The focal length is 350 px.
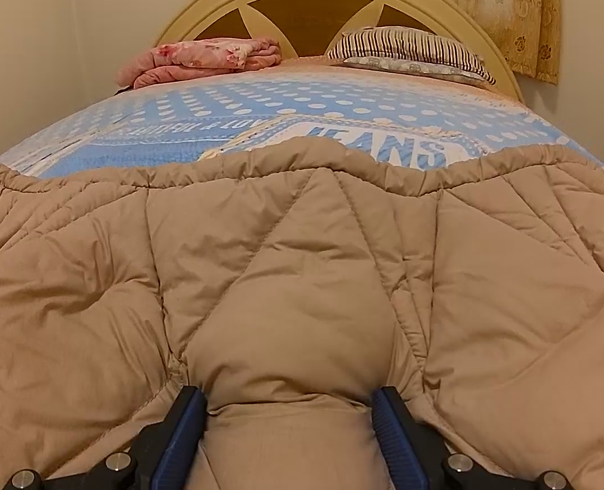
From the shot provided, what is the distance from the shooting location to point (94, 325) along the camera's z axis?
116mm

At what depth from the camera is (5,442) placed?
0.207 ft

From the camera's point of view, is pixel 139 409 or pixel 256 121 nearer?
pixel 139 409

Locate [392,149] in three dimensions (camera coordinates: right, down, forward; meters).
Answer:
(0.102, -0.111, 0.373)

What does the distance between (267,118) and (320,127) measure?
0.10m

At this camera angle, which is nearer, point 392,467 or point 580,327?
point 392,467

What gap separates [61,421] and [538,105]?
1.94 m

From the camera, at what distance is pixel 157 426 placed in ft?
0.26

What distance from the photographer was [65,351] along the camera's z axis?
0.10m

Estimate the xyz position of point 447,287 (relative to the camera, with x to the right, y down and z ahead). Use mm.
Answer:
(60, 16, 132)

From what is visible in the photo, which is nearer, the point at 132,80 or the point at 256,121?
the point at 256,121

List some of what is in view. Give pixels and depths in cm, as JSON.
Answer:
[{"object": "blue dotted cover", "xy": [338, 105], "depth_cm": 57.1}, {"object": "folded pink cloth", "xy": [205, 57], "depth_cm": 108.1}, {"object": "striped pillow", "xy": [406, 52], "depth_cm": 114.8}, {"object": "big tan puffy coat", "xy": [283, 267], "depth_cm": 13.2}]

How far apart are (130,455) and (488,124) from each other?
68.6cm

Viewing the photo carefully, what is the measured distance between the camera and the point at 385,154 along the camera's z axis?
358mm

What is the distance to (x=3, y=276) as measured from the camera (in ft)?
0.36

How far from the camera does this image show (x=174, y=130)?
478 millimetres

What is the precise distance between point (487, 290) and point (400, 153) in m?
0.27

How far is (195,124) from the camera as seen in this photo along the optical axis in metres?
0.50
